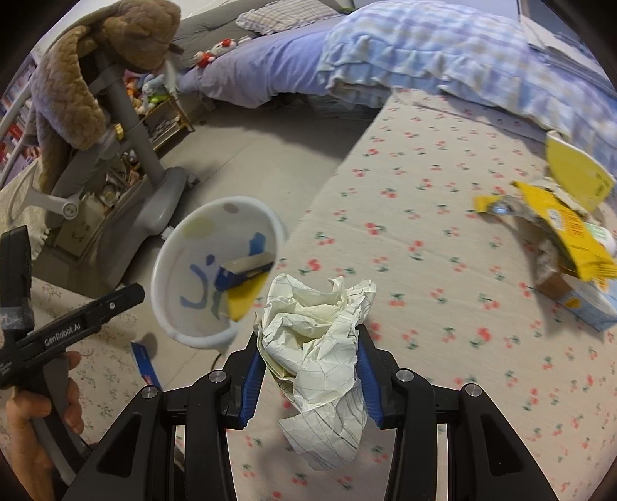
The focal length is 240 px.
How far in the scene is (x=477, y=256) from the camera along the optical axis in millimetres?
165

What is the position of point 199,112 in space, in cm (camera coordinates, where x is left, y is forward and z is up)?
(81.3, 131.0, 115.9)

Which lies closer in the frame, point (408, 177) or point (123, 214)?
point (408, 177)

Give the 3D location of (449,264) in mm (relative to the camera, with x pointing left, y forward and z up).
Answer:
(-113, 170, 5)

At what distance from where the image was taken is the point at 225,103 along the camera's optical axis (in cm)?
133.3

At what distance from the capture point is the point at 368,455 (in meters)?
0.126

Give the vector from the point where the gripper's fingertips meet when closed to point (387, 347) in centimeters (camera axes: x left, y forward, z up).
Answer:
(-5.4, 2.9, -1.8)

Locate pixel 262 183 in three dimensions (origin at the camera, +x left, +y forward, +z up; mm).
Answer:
(164, 752, 296)

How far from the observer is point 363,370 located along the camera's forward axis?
8.8cm

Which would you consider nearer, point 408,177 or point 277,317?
point 277,317

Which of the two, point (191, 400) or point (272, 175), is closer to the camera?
point (191, 400)

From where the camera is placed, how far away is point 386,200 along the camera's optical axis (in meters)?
0.212

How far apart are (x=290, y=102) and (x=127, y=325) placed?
3.761ft

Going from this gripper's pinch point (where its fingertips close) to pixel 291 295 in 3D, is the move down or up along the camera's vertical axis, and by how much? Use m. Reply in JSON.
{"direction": "up", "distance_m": 0.023}

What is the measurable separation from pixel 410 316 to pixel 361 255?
0.213 feet

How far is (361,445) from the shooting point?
0.131 metres

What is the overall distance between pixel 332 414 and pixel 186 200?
0.990 metres

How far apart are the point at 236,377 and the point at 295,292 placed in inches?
2.36

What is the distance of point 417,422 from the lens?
0.053m

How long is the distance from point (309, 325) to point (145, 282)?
86.0 centimetres

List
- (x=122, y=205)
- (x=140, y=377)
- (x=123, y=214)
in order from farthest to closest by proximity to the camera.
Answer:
(x=122, y=205), (x=123, y=214), (x=140, y=377)

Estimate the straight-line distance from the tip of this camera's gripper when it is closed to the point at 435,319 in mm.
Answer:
95

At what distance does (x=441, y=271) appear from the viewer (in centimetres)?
17.0

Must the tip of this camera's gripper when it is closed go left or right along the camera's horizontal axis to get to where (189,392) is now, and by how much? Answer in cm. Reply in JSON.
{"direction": "left", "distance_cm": 4.2}

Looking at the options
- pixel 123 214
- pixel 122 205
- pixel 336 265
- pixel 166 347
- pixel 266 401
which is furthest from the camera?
pixel 122 205

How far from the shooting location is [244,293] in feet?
1.176

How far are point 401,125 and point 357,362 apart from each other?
0.300m
